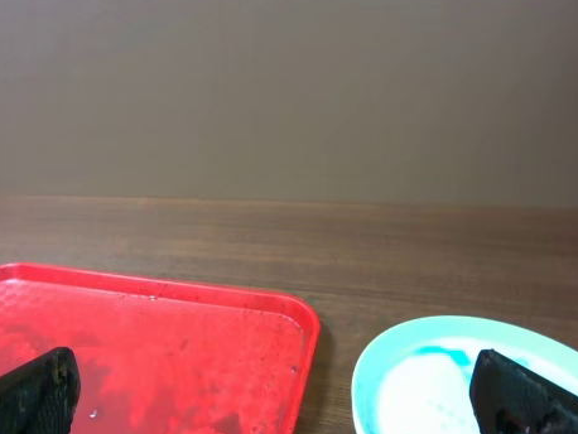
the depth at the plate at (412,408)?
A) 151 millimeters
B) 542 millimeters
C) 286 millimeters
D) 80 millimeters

C

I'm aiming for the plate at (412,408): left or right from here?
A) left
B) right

B

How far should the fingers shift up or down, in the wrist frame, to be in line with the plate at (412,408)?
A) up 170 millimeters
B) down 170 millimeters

B

